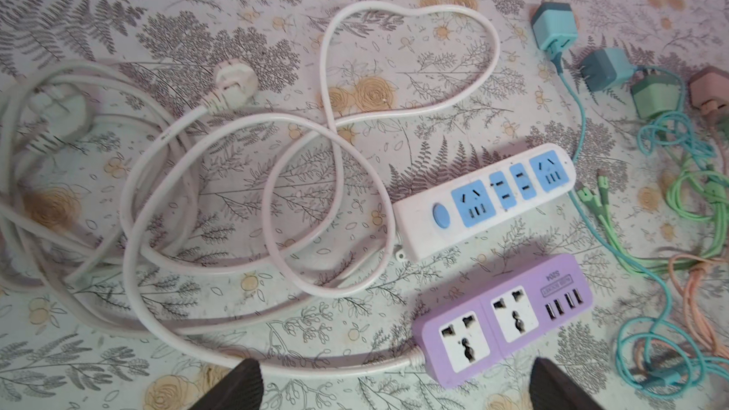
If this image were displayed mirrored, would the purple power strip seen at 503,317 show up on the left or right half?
left
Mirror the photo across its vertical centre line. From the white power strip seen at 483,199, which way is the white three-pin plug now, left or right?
right
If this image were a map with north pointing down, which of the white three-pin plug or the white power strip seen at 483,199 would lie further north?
the white power strip
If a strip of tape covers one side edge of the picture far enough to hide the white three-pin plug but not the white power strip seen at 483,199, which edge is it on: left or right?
left
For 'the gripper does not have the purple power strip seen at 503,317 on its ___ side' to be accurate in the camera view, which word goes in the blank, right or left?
left
